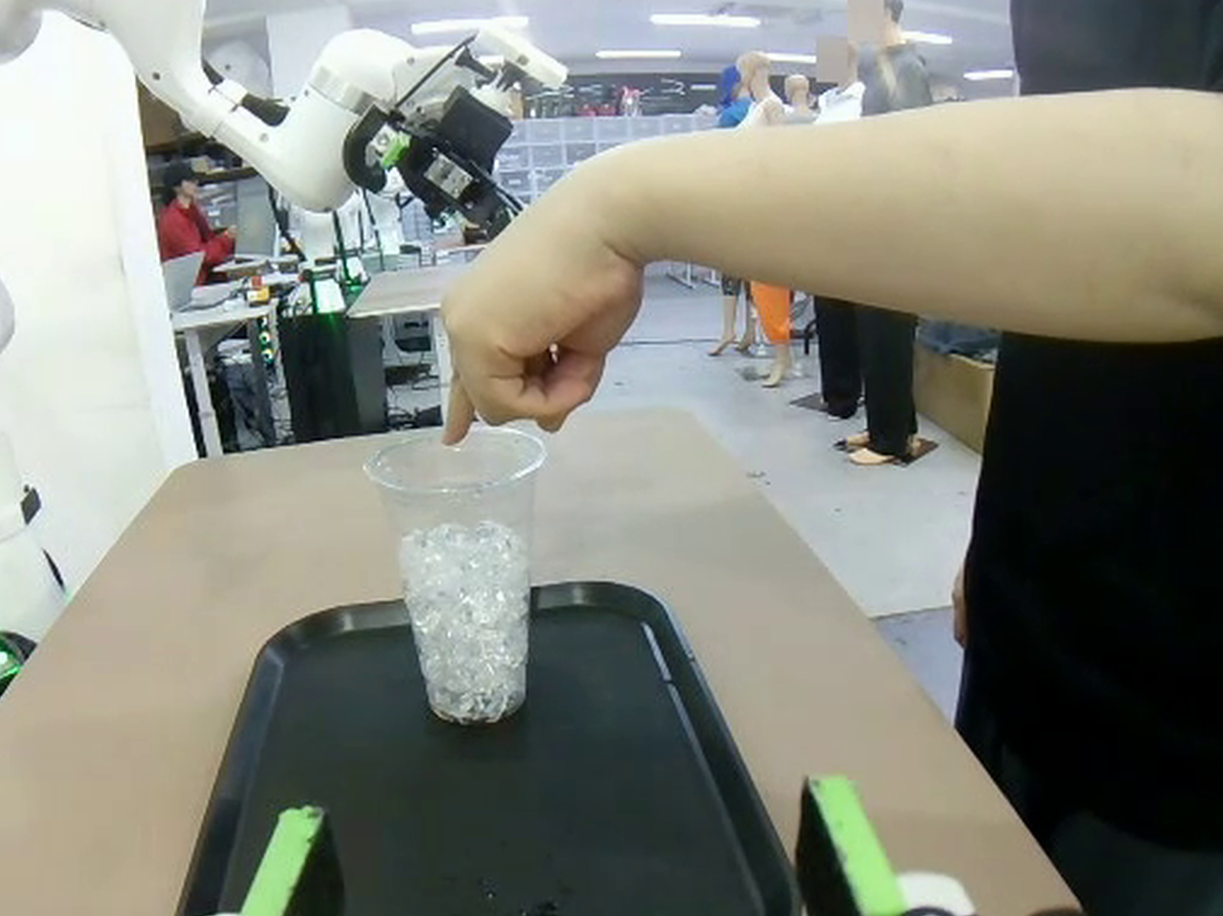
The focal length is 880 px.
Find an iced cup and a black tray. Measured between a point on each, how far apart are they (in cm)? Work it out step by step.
Iced cup: at (458, 497), depth ≈ 40.7 cm
Black tray: at (565, 871), depth ≈ 35.7 cm
Gap across the image ≈ 16.7 cm
Depth gap = 40.7 − 35.7 = 5.0 cm
Distance = √(gap across the image² + depth gap²) = √(16.7² + 5.0²) = 17.4 cm
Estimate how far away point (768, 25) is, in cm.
515.1
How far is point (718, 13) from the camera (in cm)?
515.1
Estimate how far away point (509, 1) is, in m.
5.068
